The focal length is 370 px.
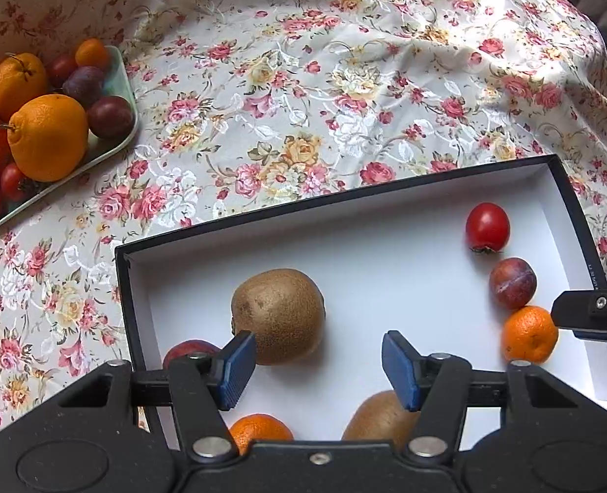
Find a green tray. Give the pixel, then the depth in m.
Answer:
(96,148), 0.262 m

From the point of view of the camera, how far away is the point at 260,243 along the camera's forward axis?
24.1 cm

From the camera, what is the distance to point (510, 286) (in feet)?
0.709

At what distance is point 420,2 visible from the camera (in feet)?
1.096

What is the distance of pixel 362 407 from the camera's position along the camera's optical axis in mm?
190

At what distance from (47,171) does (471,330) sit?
33.0 centimetres

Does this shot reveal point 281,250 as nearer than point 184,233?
No

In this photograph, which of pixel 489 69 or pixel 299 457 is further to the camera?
pixel 489 69

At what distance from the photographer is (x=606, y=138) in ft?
0.979

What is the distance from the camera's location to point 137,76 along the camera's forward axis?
0.960 feet

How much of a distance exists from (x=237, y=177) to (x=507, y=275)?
0.658 feet

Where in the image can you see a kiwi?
(278, 315)

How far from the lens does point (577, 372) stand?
0.226 meters

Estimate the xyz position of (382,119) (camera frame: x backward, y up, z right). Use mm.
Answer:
(-277, 102, 62)

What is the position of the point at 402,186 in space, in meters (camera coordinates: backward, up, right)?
(-0.227, 0.039, 0.063)

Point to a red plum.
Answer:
(188, 349)

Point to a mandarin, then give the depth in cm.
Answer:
(530, 334), 20.2 cm

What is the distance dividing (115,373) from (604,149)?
0.427 meters

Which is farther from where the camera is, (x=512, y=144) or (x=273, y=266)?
(x=512, y=144)

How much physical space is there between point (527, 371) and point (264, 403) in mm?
167

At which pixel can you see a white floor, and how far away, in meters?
(368,277), 0.239 meters

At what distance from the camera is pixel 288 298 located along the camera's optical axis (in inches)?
7.48
